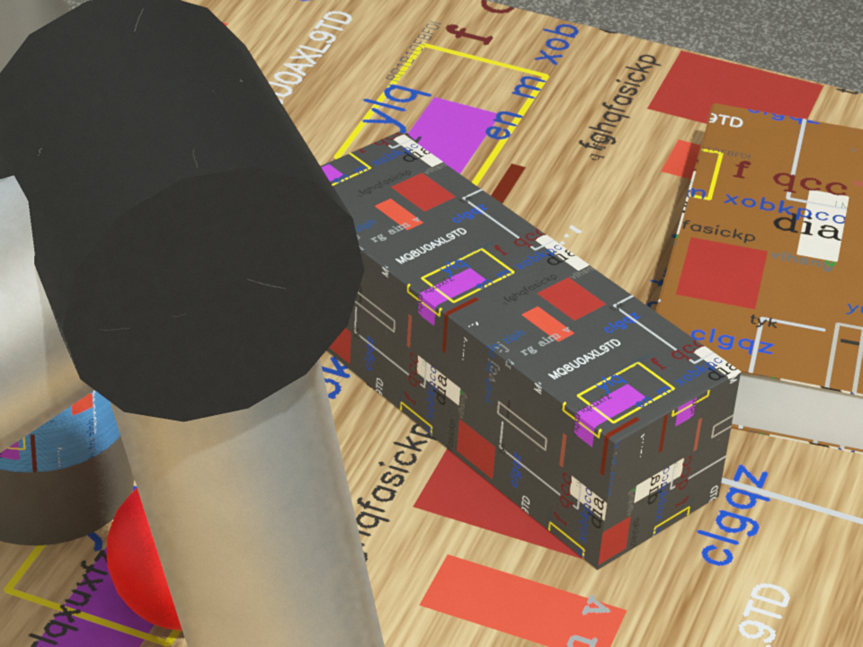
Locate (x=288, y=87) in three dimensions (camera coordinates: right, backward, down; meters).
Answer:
(-0.074, -1.199, -0.122)

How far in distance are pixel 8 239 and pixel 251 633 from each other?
0.466 feet

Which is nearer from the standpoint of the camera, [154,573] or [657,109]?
[154,573]

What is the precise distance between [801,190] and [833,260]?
5.4 centimetres

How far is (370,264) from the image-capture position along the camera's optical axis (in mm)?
977

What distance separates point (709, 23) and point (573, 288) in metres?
2.010

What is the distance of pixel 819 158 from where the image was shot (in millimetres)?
1115

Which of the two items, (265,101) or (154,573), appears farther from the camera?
(154,573)

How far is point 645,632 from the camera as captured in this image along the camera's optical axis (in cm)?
90.9

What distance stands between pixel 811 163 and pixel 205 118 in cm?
63.8

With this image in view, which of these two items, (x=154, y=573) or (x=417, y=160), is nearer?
(x=154, y=573)

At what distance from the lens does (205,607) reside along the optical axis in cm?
61.5

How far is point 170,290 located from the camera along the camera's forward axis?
20.36 inches

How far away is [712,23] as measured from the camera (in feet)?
9.582

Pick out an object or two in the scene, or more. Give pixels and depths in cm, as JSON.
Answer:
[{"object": "box", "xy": [528, 357], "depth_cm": 92.8}]

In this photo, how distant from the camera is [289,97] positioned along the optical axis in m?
1.191

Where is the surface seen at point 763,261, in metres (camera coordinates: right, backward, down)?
(0.150, -1.048, -0.028)

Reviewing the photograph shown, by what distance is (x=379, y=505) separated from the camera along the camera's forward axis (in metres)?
0.958
